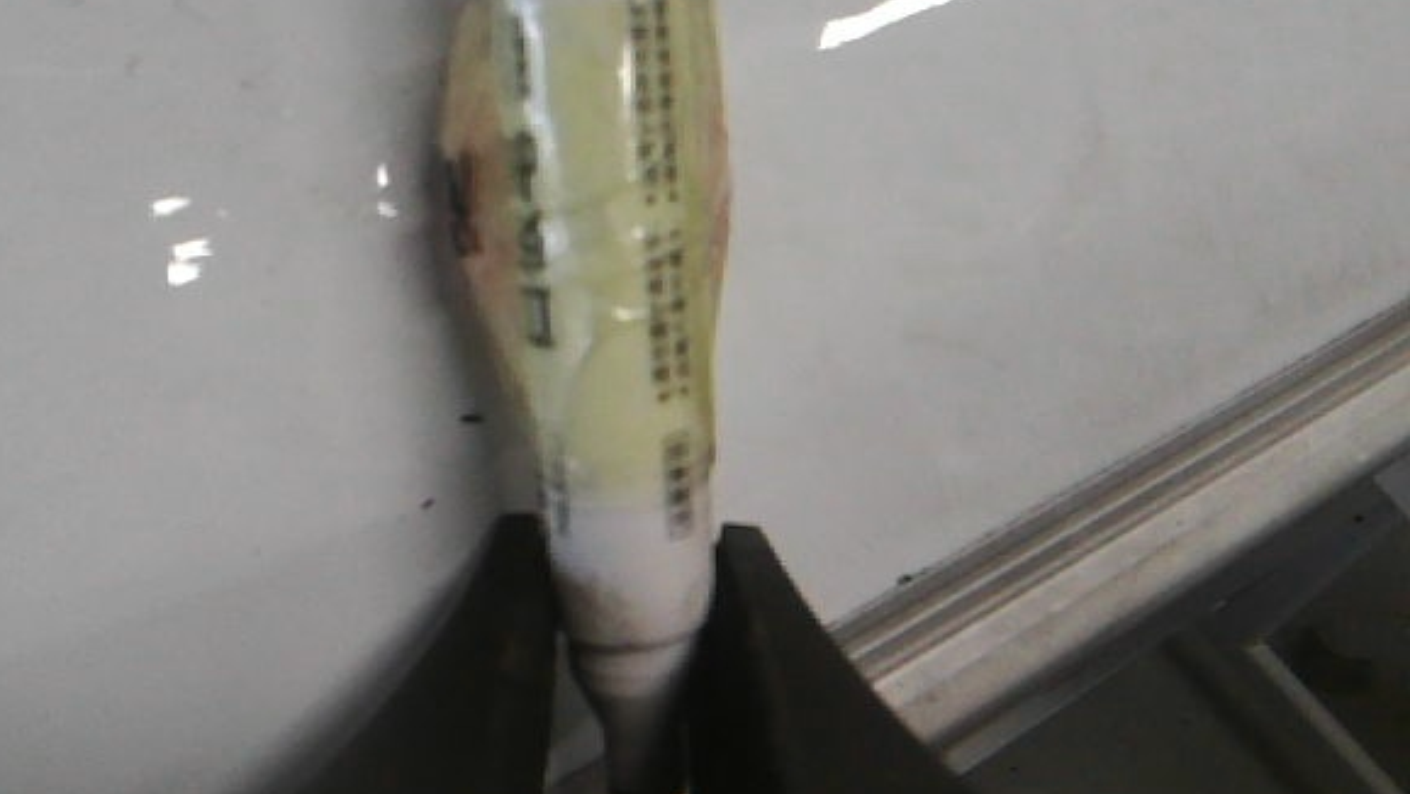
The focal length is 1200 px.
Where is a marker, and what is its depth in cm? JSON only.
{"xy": [585, 137], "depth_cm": 8.5}
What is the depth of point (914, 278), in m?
0.143
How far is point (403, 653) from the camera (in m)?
0.121
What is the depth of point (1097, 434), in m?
0.159
